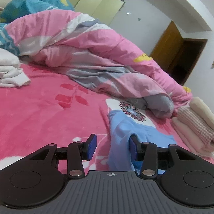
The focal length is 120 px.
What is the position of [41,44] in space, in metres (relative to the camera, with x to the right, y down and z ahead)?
(-0.228, -0.216, 0.344)

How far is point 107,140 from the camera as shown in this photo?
0.260 metres

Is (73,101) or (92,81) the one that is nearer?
(73,101)

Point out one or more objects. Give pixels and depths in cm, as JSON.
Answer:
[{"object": "pink blanket", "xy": [30, 107], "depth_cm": 21.2}]

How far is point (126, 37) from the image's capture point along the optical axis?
222.5cm

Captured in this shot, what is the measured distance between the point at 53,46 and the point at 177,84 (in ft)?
2.476

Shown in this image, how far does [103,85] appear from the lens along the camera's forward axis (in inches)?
19.21

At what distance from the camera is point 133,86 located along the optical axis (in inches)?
20.70

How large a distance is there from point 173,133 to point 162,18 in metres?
2.691

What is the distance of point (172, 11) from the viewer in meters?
1.842

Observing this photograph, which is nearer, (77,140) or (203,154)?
(77,140)

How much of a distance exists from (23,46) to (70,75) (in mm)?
228

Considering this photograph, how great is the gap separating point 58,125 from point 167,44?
260.2 centimetres

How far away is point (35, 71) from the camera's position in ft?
1.177

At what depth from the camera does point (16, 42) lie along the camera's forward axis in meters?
0.304

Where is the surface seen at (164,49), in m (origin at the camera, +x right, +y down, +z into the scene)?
(1.141, -1.163, 2.103)

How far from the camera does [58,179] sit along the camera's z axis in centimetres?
5.2

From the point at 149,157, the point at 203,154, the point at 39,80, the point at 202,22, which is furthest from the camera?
the point at 202,22
